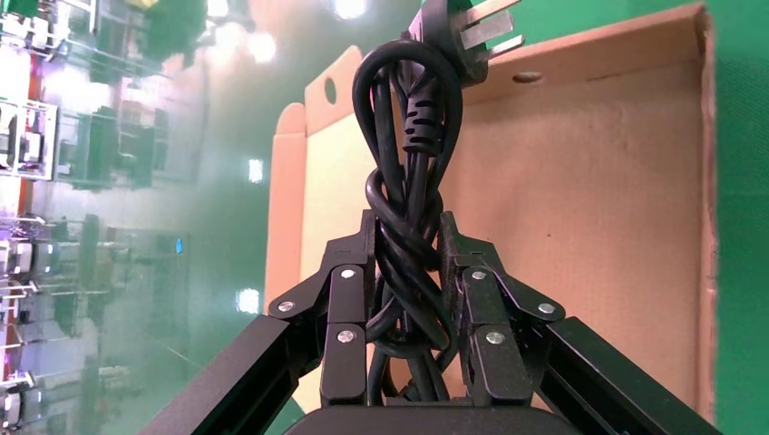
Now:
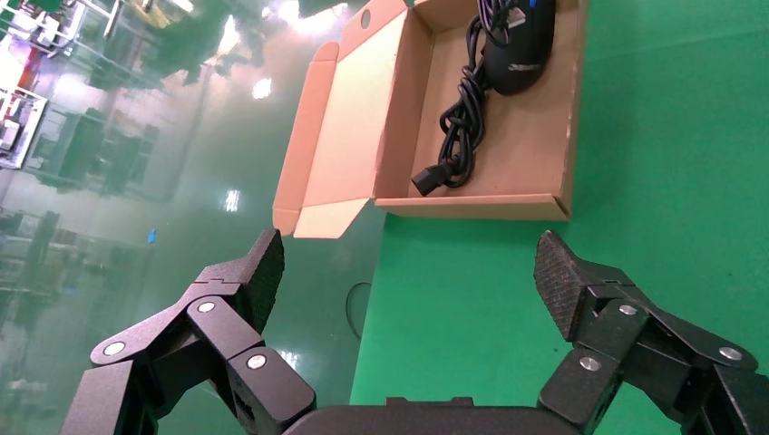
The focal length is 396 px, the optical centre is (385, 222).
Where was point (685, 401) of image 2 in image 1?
on the gripper
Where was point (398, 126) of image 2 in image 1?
hidden
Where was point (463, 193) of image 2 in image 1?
hidden
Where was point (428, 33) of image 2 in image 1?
hidden
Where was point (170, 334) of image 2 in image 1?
on the gripper
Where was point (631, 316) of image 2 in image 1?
on the gripper
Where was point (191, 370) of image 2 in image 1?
on the gripper
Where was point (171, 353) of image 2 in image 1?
on the gripper
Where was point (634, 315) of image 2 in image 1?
on the gripper
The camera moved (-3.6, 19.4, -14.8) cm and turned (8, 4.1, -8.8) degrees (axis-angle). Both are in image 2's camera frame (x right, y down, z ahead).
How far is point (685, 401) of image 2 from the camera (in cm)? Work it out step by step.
Same point in image 1: it moves with the camera, so can't triangulate
Estimated depth ≈ 9.9 cm
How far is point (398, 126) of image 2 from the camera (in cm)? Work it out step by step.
Same point in image 1: hidden, so can't triangulate
Estimated depth ≈ 45.1 cm
